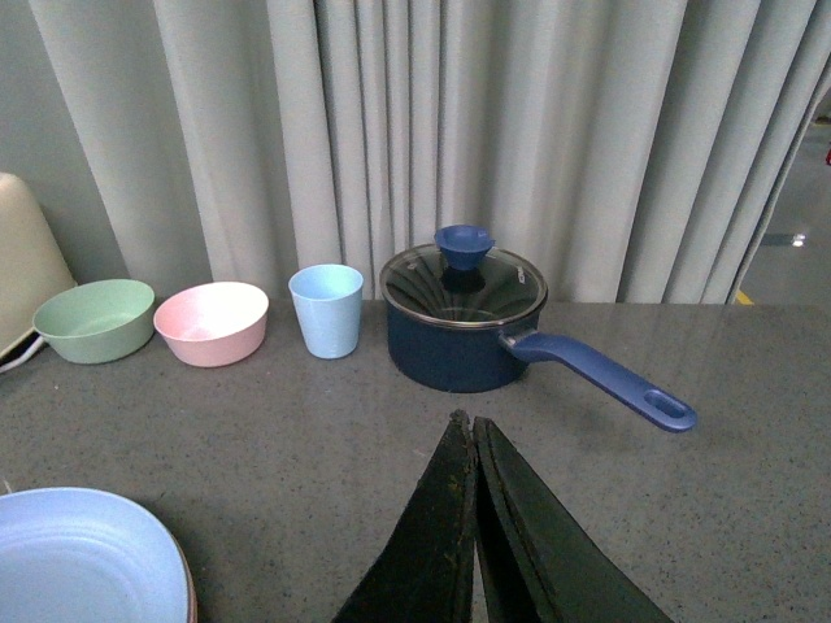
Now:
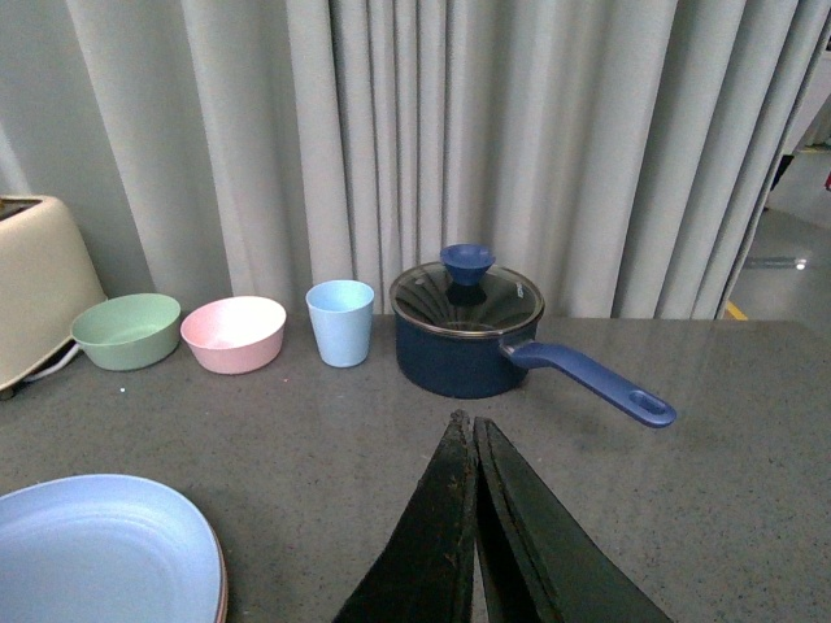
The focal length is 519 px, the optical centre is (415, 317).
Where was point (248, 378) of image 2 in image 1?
[228, 371]
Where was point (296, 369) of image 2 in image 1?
[280, 361]
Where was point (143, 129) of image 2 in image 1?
[107, 98]
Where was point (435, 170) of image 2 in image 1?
[429, 144]
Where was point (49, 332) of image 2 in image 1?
[11, 322]
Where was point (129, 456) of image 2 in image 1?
[95, 460]
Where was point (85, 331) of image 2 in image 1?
[48, 322]
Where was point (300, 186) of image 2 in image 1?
[282, 162]
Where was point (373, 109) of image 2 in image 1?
[360, 76]
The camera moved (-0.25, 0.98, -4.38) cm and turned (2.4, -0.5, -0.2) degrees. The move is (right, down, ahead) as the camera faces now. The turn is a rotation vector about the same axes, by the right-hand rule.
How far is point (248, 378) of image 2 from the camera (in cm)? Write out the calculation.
In image 1: (228, 371)
Lens distortion: small
With the camera's turn undone = (228, 371) rotated by (-2.4, 0.5, 0.2) degrees = (232, 392)
Parallax in x = 232 - 248 = -16 px
Pixels from centre = 232 - 415 = -183 px
Depth = (focal length * move right - pixels from centre * move ahead) / parallax = (519 * (-0.25) - (-183) * (-4.38)) / (-16) = (-129.75 - 801.54) / (-16) = -931.29 / (-16) = 58.2 cm
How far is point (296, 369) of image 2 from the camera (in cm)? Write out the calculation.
In image 1: (280, 361)
Lens distortion: small
With the camera's turn undone = (280, 361) rotated by (-2.4, 0.5, 0.2) degrees = (284, 382)
Parallax in y = 382 - 369 = 13 px
Pixels from centre = 382 - 317 = 65 px
Depth = (focal length * move down - pixels from centre * move ahead) / parallax = (519 * 0.98 - 65 * (-4.38)) / 13 = (508.62 - (-284.7)) / 13 = 793.32 / 13 = 61.0 cm
